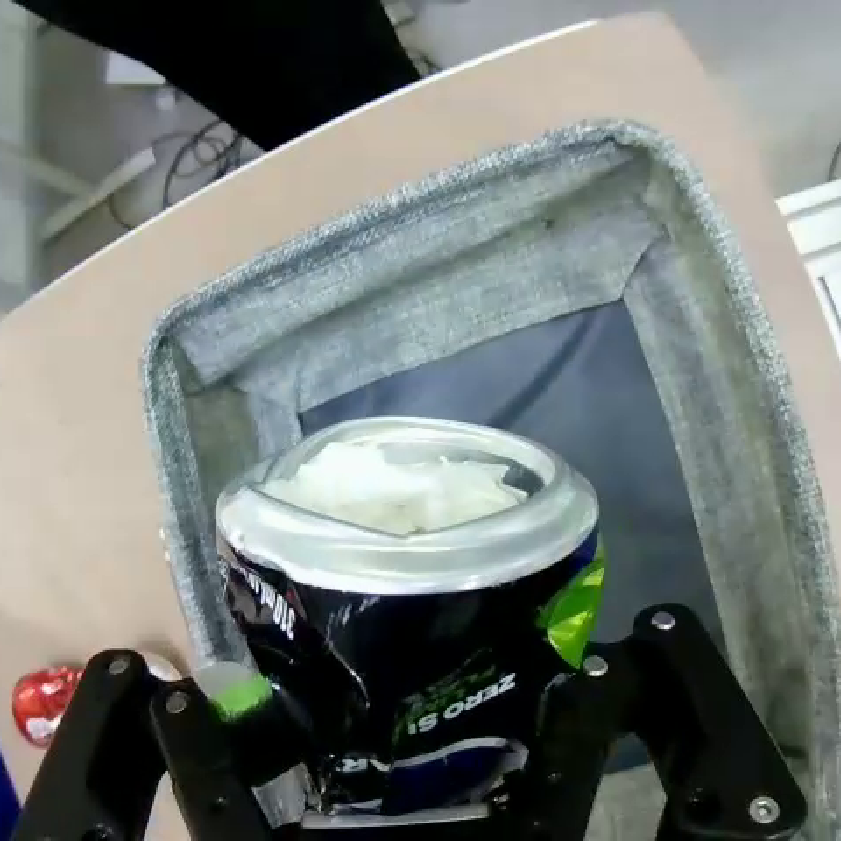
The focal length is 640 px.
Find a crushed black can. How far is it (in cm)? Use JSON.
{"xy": [410, 649], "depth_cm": 9.0}
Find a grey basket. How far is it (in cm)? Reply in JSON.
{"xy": [554, 293], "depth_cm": 25.8}
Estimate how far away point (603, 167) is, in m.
0.200
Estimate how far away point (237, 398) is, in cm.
30.1
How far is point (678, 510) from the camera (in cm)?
24.0
